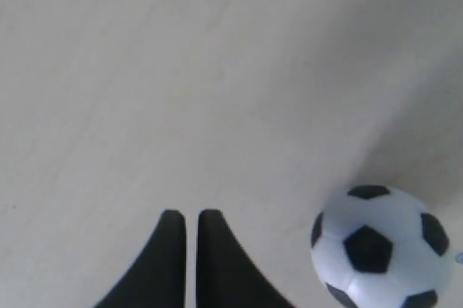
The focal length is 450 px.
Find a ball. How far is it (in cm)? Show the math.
Pixel: (378, 254)
Opposite edges: (336, 299), (426, 208)
Apparent size = sqrt((426 - 336)^2 + (299 - 208)^2) = 128 px
True size: about 3.3 cm
Distance from the camera = focal length * true size / apparent size = 450 * 3.3 / 128 = 11.6 cm
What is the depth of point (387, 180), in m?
0.138
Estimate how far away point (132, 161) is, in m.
0.146
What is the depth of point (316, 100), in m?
0.135
